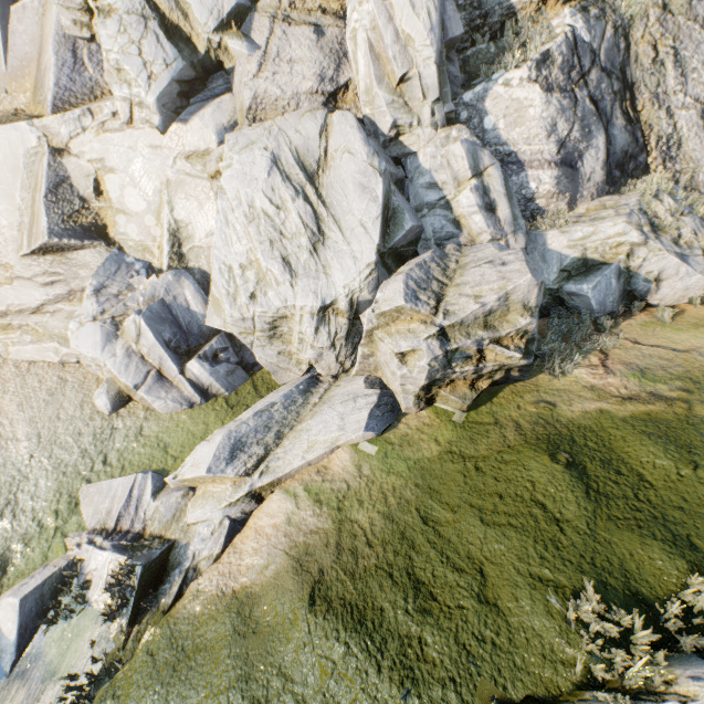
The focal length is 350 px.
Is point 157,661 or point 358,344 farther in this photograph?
point 358,344

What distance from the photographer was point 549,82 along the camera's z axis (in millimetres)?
8583

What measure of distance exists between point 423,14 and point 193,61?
6241mm

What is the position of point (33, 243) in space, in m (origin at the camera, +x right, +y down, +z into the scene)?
(-9.49, -3.23, 10.57)

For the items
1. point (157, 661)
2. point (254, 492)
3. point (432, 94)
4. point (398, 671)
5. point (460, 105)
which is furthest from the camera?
point (460, 105)

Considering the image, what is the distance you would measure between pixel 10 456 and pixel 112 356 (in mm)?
3477

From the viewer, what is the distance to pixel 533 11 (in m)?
8.87

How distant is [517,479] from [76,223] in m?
13.2

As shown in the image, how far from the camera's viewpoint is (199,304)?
9702mm

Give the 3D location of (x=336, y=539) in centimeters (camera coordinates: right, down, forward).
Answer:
(-26, 314, 591)

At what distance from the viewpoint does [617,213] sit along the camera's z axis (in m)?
7.90

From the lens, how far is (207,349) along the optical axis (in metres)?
9.31

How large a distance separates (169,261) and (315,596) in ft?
30.3

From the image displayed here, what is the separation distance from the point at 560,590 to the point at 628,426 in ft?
10.2

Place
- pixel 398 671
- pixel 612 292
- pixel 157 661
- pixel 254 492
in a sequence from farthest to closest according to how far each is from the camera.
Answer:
pixel 612 292 → pixel 254 492 → pixel 157 661 → pixel 398 671

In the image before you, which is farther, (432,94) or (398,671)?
(432,94)

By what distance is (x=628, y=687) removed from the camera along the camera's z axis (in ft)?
11.9

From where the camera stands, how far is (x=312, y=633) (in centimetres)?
485

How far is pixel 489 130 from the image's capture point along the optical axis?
8986 mm

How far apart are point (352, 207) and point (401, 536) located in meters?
6.77

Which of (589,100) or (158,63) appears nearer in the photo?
(589,100)

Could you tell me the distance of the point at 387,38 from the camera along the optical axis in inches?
318

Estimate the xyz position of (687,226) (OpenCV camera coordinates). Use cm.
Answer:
(763, -286, 800)
